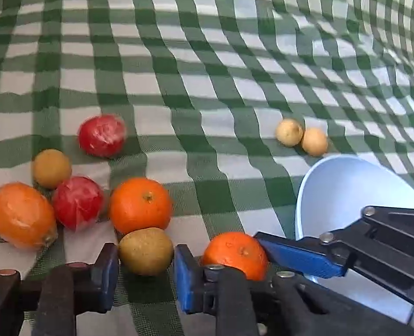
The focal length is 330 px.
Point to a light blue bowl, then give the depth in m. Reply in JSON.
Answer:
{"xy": [351, 187], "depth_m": 0.288}

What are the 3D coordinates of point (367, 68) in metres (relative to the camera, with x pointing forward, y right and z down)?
(0.498, 0.288, -0.171)

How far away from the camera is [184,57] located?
1.188 feet

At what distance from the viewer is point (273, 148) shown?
1.006 feet

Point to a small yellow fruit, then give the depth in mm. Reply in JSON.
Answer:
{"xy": [51, 169], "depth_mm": 189}

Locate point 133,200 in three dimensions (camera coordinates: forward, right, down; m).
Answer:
(0.182, -0.042, 0.019)

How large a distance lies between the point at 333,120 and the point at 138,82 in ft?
0.772

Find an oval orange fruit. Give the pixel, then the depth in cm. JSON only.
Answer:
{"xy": [21, 215], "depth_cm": 14.8}

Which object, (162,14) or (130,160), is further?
(162,14)

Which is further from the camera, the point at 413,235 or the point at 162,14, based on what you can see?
the point at 162,14

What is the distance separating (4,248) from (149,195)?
0.093 metres

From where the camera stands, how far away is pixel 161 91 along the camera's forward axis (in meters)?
0.304

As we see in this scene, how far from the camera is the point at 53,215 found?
16.4 centimetres

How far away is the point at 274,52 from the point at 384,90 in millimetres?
217

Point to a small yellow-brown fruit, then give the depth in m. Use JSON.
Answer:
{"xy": [146, 250], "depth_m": 0.144}

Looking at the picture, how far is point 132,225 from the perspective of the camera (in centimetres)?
18.1

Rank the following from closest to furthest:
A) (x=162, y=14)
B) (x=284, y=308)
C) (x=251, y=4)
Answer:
(x=284, y=308)
(x=162, y=14)
(x=251, y=4)

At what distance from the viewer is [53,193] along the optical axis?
0.179 meters

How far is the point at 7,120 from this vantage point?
0.219 meters

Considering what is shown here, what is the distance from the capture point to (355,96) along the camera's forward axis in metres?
0.449

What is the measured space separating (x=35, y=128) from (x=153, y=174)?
0.099 metres
